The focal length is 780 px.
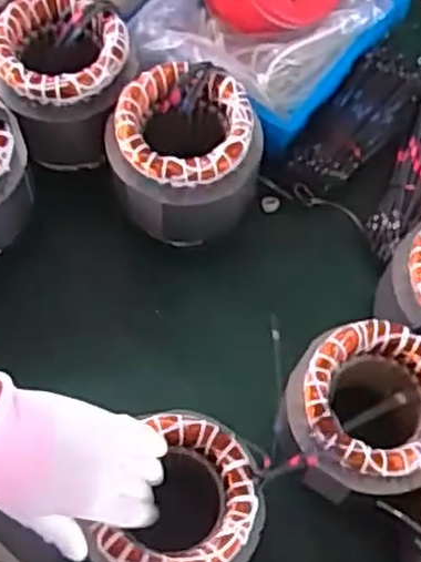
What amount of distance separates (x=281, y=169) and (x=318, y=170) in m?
0.04

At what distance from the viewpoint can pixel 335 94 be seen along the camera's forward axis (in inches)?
35.40

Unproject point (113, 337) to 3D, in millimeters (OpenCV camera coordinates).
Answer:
(-100, 60, 797)

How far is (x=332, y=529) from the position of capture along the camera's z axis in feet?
2.27

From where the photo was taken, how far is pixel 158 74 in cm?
77.6

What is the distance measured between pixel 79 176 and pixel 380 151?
0.34 meters

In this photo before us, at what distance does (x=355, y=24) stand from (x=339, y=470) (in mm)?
492

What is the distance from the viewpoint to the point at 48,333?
31.17 inches

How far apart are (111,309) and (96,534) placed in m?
0.29

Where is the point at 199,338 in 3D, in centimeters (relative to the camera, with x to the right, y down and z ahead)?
(-1.1, 6.1, 79.6)

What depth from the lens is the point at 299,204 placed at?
87.1 centimetres

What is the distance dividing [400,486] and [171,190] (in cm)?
34.4

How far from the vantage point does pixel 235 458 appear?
0.61 metres

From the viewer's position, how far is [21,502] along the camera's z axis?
0.54 meters

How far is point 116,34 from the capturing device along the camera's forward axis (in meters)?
0.79

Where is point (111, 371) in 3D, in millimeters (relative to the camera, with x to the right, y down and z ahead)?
(-99, 92, 770)

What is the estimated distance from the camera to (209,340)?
0.80 meters
